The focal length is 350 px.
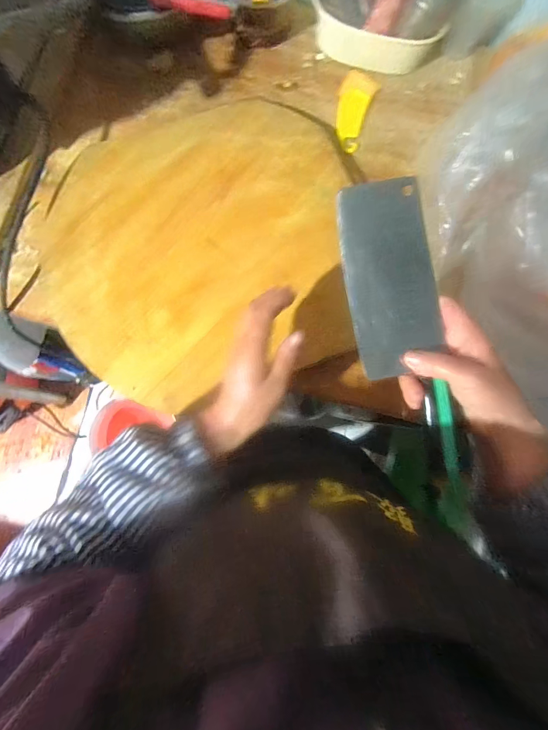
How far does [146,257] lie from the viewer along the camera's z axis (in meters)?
0.421

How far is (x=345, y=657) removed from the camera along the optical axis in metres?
0.159

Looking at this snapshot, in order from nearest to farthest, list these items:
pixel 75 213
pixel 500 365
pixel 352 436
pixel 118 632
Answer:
pixel 118 632 < pixel 500 365 < pixel 75 213 < pixel 352 436

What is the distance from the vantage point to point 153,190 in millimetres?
428

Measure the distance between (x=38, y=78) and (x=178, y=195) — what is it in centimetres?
23.4

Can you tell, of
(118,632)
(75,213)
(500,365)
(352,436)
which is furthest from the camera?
(352,436)

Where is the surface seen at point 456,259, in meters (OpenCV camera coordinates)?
(0.194, -0.112, 0.367)

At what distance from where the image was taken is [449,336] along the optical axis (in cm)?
30.4

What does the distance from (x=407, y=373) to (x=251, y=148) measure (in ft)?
1.129

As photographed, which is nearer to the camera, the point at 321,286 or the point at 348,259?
the point at 348,259

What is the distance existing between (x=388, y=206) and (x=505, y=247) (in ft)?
0.646

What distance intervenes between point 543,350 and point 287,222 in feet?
1.134

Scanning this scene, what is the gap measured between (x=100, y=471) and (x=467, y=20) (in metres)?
0.664

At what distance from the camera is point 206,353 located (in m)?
0.413

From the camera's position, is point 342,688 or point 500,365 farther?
point 500,365

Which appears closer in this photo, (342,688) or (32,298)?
(342,688)

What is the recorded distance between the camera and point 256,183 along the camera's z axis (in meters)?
0.441

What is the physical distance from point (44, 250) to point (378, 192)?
0.379 meters

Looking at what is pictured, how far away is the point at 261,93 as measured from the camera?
46.7 cm

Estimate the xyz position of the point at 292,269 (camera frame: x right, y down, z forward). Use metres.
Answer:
(0.023, -0.119, 0.430)

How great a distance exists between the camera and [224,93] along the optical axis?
465mm

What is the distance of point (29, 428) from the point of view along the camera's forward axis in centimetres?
104.5

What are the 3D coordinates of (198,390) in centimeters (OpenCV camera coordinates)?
(-9.0, 3.0, 40.8)
